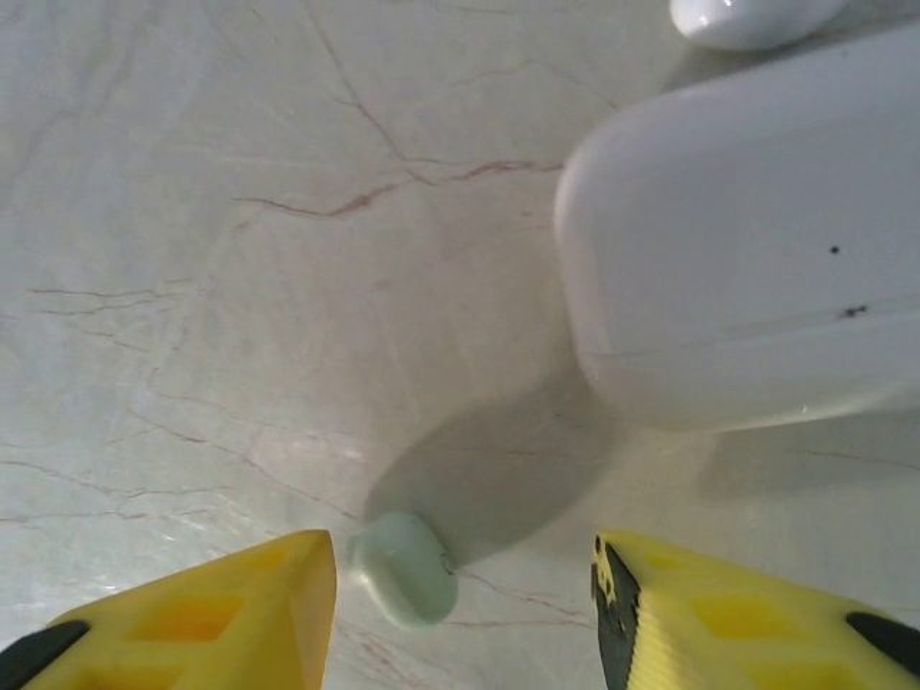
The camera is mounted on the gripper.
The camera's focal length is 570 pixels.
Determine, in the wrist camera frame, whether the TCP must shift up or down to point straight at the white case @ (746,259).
up
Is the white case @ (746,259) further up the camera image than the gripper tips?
yes
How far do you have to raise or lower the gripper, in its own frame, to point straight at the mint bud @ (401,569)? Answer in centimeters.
down 1.0
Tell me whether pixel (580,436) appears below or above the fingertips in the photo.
above
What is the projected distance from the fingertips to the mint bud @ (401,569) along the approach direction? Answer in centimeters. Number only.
0.7
